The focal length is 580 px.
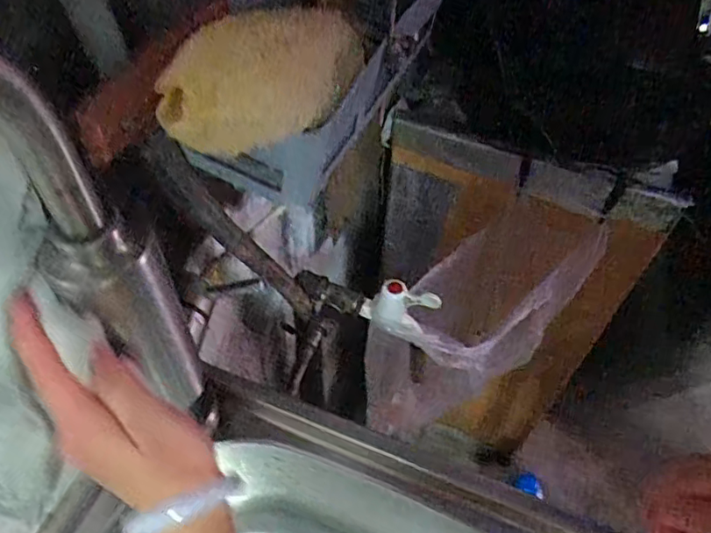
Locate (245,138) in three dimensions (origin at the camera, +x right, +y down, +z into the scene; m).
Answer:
(-0.049, -0.057, 0.255)

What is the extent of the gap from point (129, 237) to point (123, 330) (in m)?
0.053

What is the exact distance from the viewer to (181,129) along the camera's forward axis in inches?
9.83

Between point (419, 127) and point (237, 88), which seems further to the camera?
point (419, 127)

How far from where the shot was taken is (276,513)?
54.2 cm

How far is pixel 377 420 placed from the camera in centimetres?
80.5

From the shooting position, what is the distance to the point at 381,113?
2.479 ft

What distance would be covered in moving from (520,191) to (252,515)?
479 millimetres

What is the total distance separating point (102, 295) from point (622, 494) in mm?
1174

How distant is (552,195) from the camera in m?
0.708

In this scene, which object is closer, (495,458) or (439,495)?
(439,495)

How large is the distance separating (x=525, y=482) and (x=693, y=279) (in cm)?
49.4

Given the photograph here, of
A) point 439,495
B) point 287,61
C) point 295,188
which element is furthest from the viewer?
point 439,495

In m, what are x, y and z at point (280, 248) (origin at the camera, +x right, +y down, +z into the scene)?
(-0.082, -0.020, 0.634)

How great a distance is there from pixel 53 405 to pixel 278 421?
0.668ft

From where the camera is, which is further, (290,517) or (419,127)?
(419,127)

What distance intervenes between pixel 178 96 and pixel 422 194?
569 millimetres

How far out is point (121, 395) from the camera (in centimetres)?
28.0

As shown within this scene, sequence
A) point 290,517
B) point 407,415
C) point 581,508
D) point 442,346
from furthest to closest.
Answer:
point 581,508, point 407,415, point 442,346, point 290,517

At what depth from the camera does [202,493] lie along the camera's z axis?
0.957ft

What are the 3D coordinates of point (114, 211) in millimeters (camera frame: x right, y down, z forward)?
(-116, -26, 279)

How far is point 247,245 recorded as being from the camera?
0.455 m

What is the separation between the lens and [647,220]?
67.5cm
